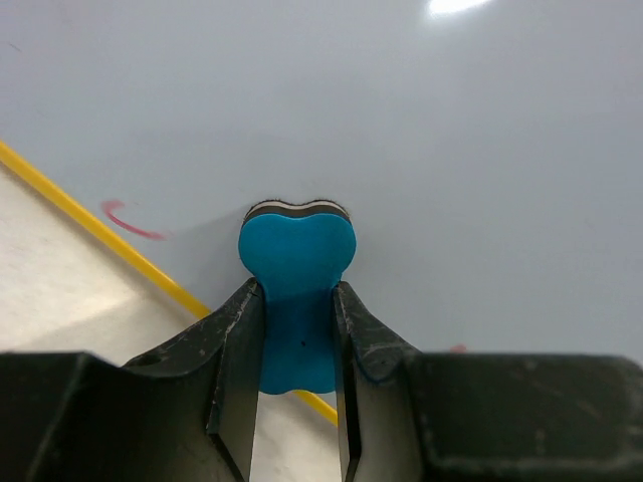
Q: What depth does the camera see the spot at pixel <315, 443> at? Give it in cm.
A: 18.4 centimetres
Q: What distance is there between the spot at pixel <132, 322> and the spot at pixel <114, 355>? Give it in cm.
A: 1.4 centimetres
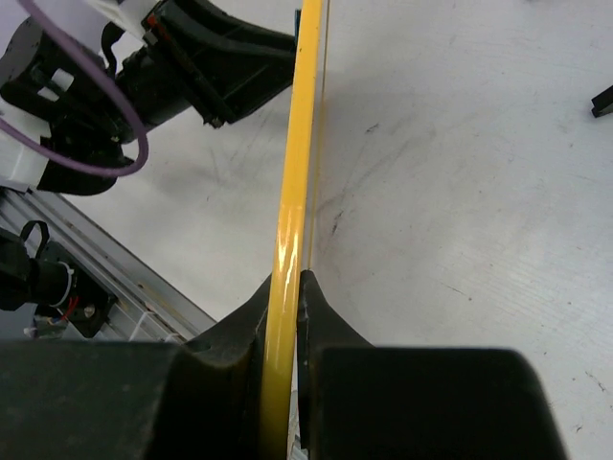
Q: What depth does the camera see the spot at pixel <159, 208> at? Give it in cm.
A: 52.6 centimetres
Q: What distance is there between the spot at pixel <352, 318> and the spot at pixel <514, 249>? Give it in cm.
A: 15.8 centimetres
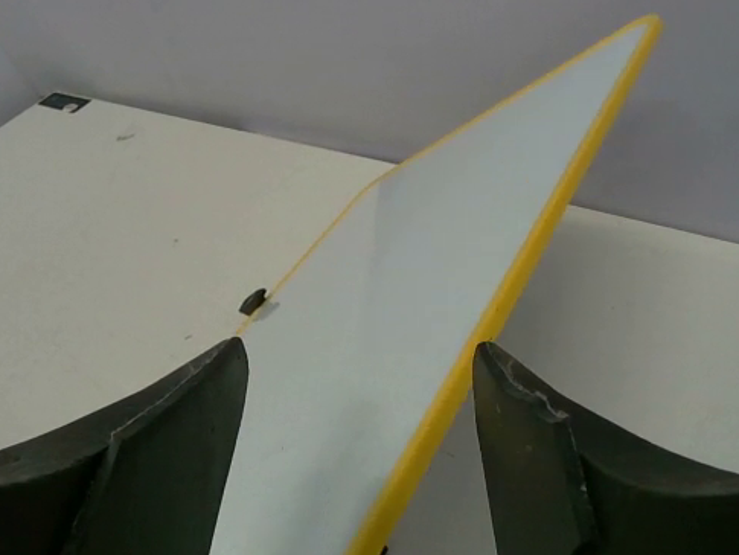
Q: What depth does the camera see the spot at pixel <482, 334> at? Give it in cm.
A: 18.0 centimetres
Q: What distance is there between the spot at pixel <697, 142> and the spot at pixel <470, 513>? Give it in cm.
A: 28.1 centimetres
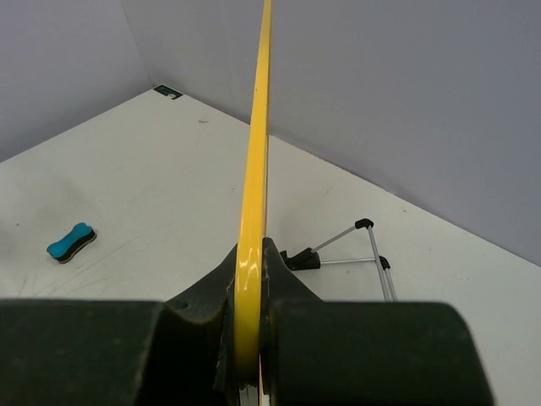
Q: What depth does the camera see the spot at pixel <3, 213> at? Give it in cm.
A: 63.8 centimetres
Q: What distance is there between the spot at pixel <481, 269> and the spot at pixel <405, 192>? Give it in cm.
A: 16.8 centimetres
